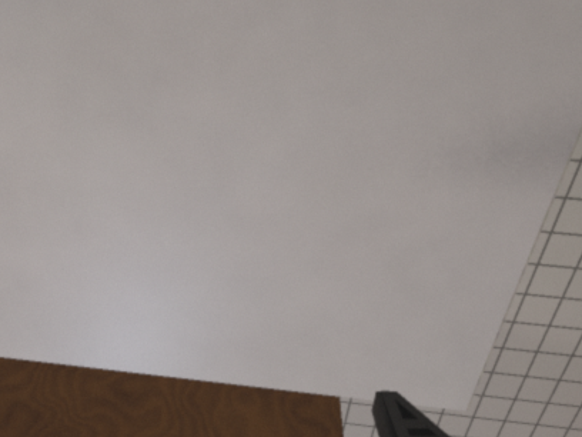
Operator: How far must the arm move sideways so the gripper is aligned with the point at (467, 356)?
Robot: Right: 12.3 centimeters.
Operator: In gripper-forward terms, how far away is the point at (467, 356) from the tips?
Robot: 9.8 centimeters.
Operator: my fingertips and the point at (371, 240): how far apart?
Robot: 12.7 centimeters.
